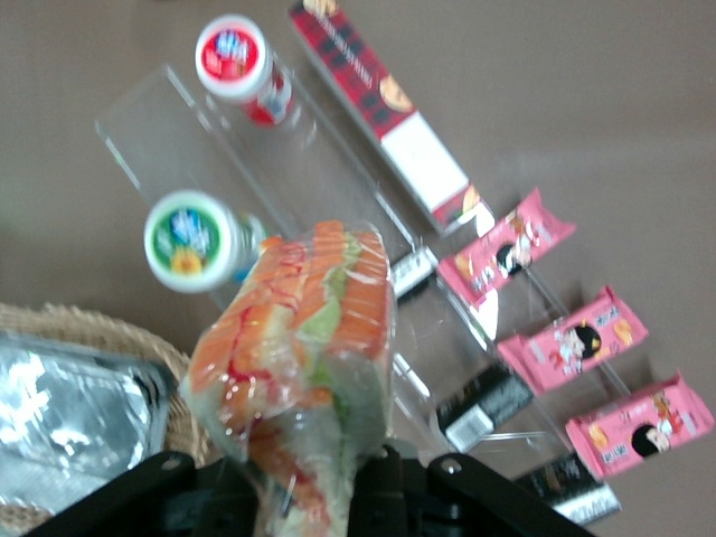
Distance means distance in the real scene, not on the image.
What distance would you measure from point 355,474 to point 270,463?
2.2 cm

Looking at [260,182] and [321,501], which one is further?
[260,182]

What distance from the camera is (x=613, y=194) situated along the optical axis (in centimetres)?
45.2

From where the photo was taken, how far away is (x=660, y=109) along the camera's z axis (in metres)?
0.449

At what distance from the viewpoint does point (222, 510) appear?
8.1cm

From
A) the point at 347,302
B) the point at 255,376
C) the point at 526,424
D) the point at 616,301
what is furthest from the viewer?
the point at 526,424

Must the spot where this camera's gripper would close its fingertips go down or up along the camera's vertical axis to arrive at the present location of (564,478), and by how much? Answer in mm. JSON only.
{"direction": "down", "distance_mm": 110}

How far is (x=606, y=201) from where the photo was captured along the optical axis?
45.3 cm

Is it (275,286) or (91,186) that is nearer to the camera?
(275,286)

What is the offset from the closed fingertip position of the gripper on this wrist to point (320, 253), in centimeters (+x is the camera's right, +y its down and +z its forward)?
(-0.6, -5.9, 0.5)

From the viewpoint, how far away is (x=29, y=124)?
1.701ft

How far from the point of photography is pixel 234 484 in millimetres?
96

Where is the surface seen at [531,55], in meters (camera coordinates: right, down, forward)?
(0.183, -0.231, 0.462)

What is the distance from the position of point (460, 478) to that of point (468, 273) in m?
0.319

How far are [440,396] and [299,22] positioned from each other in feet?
1.279

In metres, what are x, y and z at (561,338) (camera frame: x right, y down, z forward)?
(0.181, 0.063, 0.391)

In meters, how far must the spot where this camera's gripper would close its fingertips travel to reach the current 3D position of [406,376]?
0.324

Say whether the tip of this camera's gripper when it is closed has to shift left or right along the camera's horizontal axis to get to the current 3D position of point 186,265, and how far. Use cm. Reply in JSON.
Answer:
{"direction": "left", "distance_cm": 9.4}

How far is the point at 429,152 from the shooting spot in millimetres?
360

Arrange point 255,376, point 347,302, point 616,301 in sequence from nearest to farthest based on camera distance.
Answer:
1. point 255,376
2. point 347,302
3. point 616,301

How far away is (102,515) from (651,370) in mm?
508

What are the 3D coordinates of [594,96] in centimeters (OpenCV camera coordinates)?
(24.7, -18.4, 45.5)

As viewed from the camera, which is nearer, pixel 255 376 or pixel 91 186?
pixel 255 376

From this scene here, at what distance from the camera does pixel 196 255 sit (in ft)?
0.826

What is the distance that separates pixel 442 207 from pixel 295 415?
0.282m

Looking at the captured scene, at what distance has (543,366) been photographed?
1.289ft

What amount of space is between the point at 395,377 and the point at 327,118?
297mm
